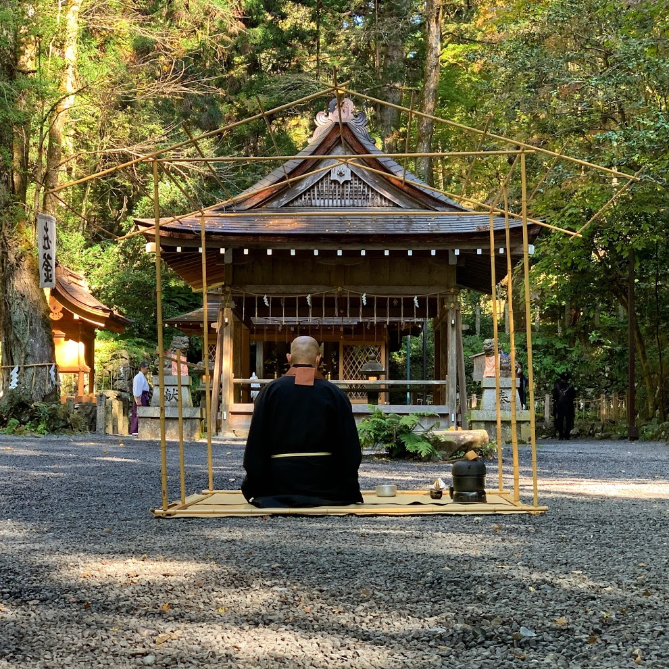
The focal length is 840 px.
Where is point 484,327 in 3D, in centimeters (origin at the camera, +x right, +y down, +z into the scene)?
(618, -29, 3456)

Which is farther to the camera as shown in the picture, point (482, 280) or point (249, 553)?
point (482, 280)

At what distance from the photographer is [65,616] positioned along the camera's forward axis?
3324mm

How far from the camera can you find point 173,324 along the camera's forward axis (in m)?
23.4

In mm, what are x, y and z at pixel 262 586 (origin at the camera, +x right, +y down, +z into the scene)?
(-327, 1145, 3822)

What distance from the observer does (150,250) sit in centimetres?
1442

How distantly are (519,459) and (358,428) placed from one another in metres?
2.61

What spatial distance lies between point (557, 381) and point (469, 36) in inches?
505

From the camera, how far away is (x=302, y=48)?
29766 mm

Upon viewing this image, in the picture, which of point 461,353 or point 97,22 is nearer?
point 461,353

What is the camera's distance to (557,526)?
5723mm

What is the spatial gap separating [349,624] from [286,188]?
524 inches

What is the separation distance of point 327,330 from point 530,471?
8124 mm

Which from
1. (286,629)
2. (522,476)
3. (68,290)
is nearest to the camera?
(286,629)

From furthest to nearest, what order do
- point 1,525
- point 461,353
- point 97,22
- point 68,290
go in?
point 68,290, point 97,22, point 461,353, point 1,525

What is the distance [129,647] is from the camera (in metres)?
2.96

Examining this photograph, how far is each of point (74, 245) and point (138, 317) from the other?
3571 mm

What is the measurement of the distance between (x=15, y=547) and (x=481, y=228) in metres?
10.7

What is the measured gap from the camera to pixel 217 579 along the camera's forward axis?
13.0 feet

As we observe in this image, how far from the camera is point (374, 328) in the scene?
62.2 ft

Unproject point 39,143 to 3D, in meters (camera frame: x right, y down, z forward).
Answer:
(-6.20, -4.01, 17.66)

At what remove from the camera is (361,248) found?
1459 centimetres
